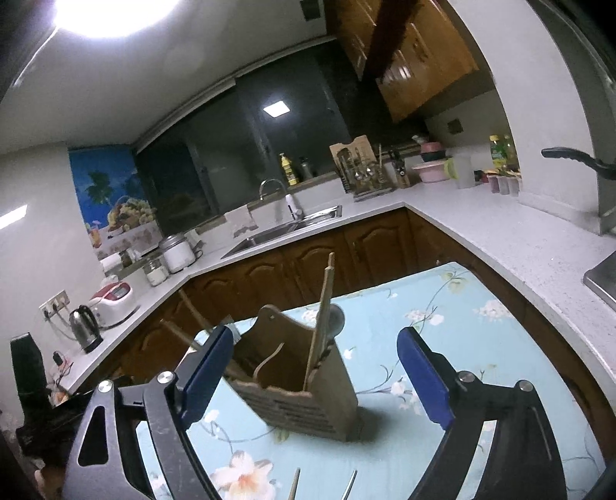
<question>The surface at (142, 196) closer than 3000 millimeters to the lens?</question>
<answer>Yes</answer>
<question>Of the surface at (367, 302) and the surface at (476, 163), which lies nearer to the camera?</question>
<answer>The surface at (367, 302)</answer>
<question>How far is the surface at (422, 285) away from the surface at (476, 163)?</question>
<answer>1091 millimeters</answer>
<question>The surface at (282, 417) — depth?</question>
<answer>267 millimeters</answer>
<question>Is the surface at (475, 141) or the surface at (422, 285) the nearer one?</question>
<answer>The surface at (422, 285)</answer>
<question>Please report the distance between the lens and the surface at (294, 258).</question>
<answer>1327 millimeters</answer>
<question>Measure how far the surface at (282, 417) and the surface at (475, 141) are from each other.</question>
<answer>1478 millimeters</answer>
